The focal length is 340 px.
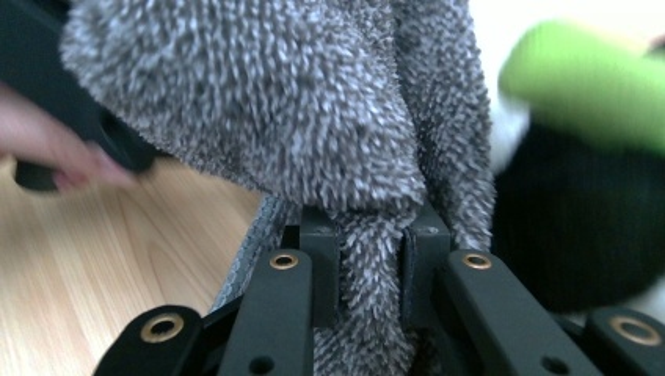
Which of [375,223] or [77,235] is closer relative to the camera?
[375,223]

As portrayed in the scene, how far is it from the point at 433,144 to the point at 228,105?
56 mm

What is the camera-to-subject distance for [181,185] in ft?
0.69

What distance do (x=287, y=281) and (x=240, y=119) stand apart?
35mm

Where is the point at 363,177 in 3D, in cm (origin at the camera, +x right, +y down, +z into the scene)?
(0.7, -0.3, 7.8)

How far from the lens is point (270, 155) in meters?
0.08

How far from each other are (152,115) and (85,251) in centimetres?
16.9

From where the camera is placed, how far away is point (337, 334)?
8.3 cm

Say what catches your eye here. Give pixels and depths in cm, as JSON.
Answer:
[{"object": "fuzzy grey cloth", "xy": [314, 118], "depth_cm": 7.3}]

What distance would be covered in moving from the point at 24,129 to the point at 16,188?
0.518ft

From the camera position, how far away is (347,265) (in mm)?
81

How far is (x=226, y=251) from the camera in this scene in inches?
7.33

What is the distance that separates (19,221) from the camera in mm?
207

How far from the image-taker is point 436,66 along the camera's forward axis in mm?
92

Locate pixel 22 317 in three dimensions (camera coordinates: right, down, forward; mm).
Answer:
(-159, 66, 175)

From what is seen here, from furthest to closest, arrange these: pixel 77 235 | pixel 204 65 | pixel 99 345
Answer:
pixel 77 235, pixel 99 345, pixel 204 65

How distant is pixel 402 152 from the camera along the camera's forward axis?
80 mm

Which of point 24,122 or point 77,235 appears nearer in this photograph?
point 24,122
